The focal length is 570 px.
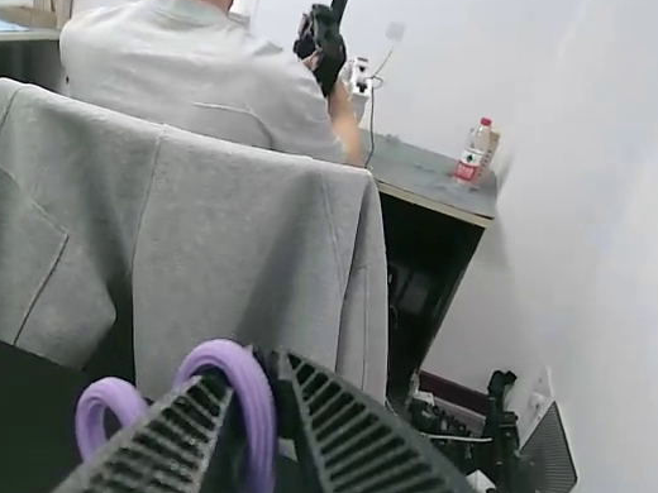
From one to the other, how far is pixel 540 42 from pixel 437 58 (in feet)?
1.013

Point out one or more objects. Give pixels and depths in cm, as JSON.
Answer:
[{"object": "chair", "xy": [161, 239], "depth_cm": 67.3}, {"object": "strap", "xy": [257, 424], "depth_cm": 11.5}]

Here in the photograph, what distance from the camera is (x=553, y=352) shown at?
61.66 inches

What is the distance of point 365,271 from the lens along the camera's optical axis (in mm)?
759

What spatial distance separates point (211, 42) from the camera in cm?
80.7

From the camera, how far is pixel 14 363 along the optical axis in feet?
1.841

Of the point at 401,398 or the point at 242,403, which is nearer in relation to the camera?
the point at 242,403

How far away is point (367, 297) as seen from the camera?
0.775m

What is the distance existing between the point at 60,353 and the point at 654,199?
1220 mm

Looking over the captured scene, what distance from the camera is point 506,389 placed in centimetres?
185.6

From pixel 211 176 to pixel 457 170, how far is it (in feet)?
4.519

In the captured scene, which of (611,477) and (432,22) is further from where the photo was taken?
(432,22)

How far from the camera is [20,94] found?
60.4 centimetres

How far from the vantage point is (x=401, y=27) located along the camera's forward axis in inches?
73.89

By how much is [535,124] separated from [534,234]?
1.195 ft

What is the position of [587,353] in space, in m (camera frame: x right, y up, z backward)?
(0.595, -0.247, -1.346)

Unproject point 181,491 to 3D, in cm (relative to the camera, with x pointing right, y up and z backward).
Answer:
(-2.3, -3.8, -8.8)

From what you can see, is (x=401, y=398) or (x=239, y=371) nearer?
(x=239, y=371)
